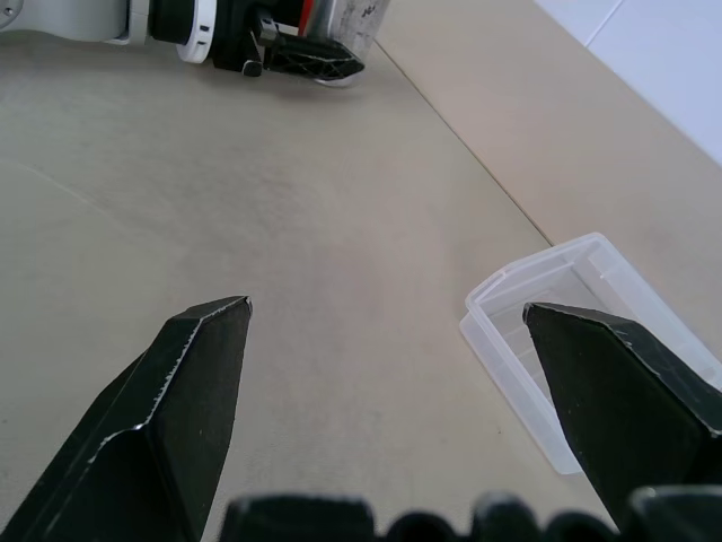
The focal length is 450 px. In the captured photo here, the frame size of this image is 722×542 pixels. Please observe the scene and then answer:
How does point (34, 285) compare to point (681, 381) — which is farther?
point (34, 285)

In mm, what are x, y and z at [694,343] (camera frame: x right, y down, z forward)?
(189, 41, 244)

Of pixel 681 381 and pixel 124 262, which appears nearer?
pixel 681 381

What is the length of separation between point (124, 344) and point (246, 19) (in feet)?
0.72

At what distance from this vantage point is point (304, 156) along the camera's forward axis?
0.29 meters

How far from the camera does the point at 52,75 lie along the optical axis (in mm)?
244

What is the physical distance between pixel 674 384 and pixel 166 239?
204 millimetres

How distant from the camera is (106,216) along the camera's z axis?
207mm

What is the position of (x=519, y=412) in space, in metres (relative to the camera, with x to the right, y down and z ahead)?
(0.085, 0.074, 0.228)

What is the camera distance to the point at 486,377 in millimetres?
237

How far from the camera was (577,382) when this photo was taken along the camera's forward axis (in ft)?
0.27

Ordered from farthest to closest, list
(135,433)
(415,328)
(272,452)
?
(415,328), (272,452), (135,433)

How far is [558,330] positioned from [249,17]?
0.28 m

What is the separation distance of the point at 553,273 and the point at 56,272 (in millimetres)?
261

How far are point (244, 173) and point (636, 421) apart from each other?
0.23 meters

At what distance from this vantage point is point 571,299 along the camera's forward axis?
29.4cm

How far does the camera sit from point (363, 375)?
0.690 ft

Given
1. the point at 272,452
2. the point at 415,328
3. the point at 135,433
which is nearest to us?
the point at 135,433

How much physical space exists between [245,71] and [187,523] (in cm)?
29.4

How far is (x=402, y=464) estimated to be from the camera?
0.19 meters

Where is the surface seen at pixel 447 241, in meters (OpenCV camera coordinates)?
(0.060, -0.019, 0.291)

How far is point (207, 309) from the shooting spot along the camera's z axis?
86mm
